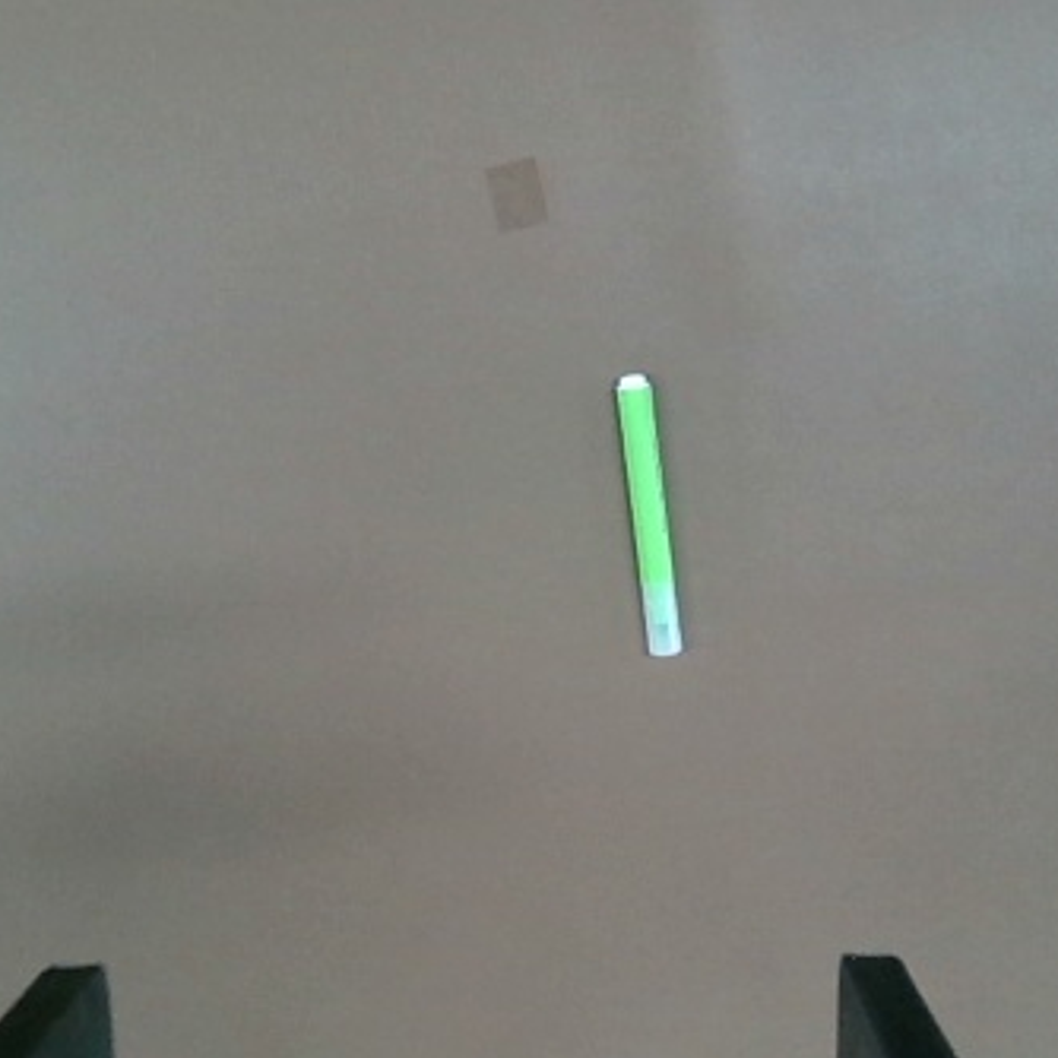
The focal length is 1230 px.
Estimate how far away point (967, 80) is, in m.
0.556
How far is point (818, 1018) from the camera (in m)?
0.616
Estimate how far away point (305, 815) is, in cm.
60.0
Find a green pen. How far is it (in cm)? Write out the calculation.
Location: (635, 394)
Opposite edges: (633, 374), (665, 654)
Size in the image = √((665 − 633)² + (654 − 374)²) = 282 px
Physical size ≈ 13.4 cm
Depth = focal length × physical size / size in the image = 1230 × 13.4 / 282 = 58.4 cm
